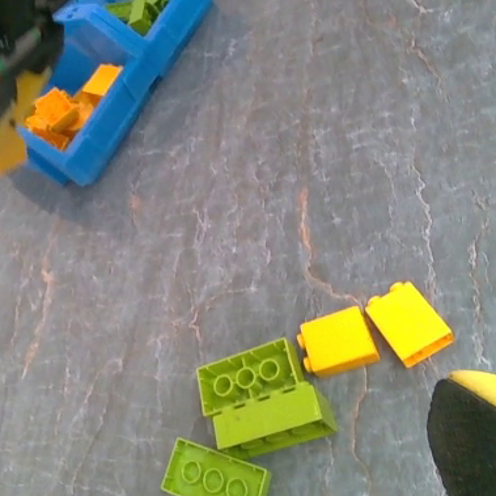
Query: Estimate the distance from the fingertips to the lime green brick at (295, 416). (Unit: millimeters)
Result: 217 mm
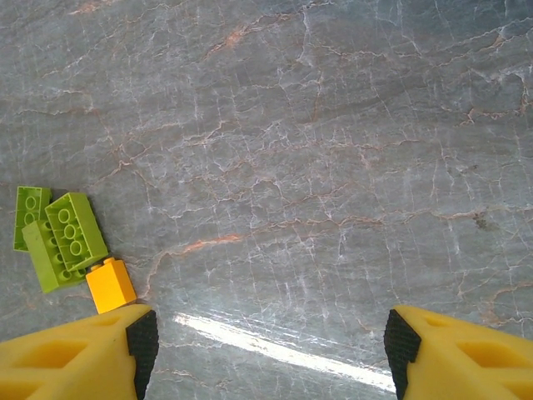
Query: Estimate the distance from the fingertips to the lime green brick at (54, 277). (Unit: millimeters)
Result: 267 mm
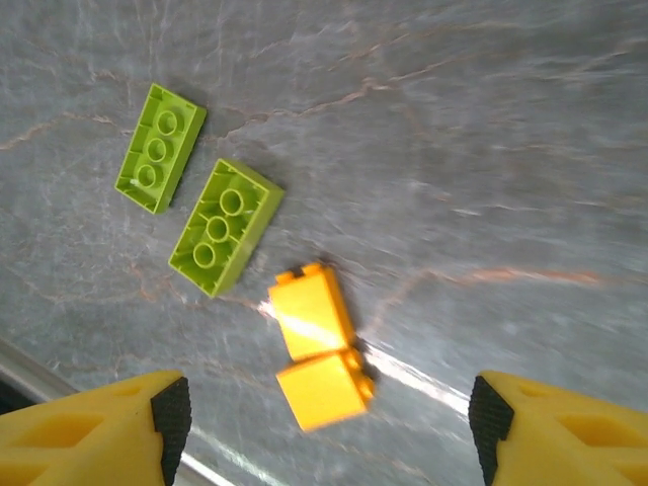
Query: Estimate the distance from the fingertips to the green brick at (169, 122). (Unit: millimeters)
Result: 183 mm
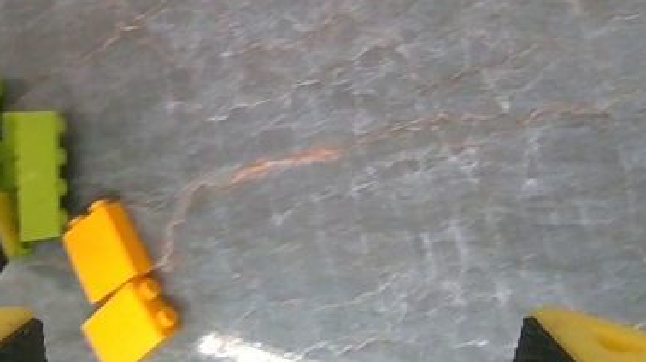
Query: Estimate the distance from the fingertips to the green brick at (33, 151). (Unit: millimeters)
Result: 276 mm
